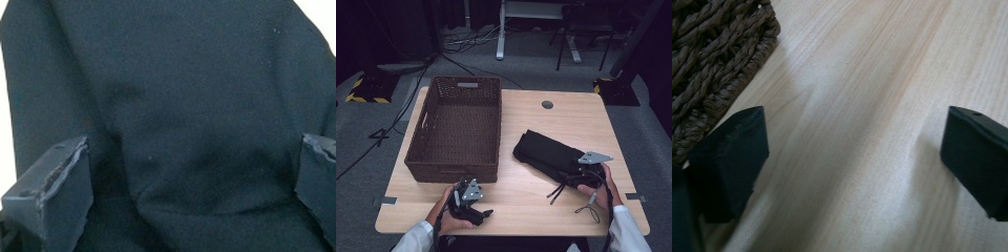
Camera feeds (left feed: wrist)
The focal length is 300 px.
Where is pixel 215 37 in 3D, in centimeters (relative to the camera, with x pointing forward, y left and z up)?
(14.8, -2.3, 4.3)

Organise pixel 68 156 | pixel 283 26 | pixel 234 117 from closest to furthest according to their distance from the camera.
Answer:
pixel 68 156 → pixel 234 117 → pixel 283 26

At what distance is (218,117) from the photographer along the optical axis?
0.12 m

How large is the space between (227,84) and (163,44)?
37 millimetres

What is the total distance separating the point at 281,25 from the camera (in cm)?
16.1

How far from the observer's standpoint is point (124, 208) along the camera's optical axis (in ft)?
0.35

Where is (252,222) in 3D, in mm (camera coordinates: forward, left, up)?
(95, -27, -31)

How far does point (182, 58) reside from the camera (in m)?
0.14

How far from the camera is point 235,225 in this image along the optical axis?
95 millimetres

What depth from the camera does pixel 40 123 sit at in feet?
0.42

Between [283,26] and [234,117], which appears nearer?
[234,117]

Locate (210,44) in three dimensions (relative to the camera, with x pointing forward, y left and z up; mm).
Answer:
(144, -20, 39)

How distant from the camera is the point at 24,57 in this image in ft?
0.51

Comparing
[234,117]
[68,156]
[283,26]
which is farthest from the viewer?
[283,26]

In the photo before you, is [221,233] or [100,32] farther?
[100,32]

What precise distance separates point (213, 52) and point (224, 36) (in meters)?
0.01

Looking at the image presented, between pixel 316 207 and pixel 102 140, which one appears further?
pixel 102 140

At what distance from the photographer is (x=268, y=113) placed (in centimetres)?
12.0

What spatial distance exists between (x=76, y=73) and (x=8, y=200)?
9.2 cm

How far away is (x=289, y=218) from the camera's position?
0.10 metres

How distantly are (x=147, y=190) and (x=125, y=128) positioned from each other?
2.8cm

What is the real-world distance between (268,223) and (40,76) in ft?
0.40
